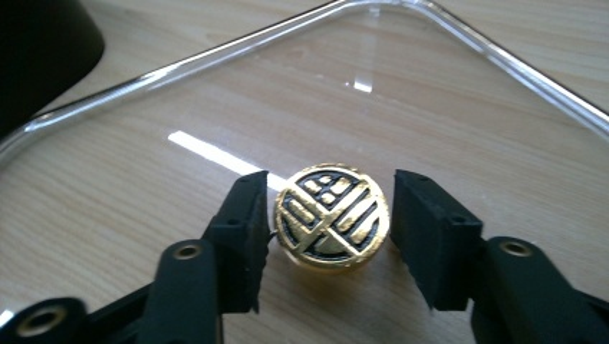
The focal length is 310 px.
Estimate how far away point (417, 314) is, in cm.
10.0
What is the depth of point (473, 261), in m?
0.068
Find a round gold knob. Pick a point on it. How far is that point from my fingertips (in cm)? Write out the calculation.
Where the fingertips would meet: at (328, 190), depth ≈ 11.2 cm
Round gold knob: at (331, 204), depth ≈ 8.1 cm
Forward = object depth - fingertip depth = 8.1 - 11.2 = -3.1 cm
Right of the fingertips ≈ -0.2 cm
Down from the fingertips ≈ 0.2 cm
Total distance = sqrt(forward^2 + right^2 + down^2) = sqrt((-3.1)^2 + (-0.2)^2 + 0.2^2) = 3.1 cm
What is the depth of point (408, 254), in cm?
8.5
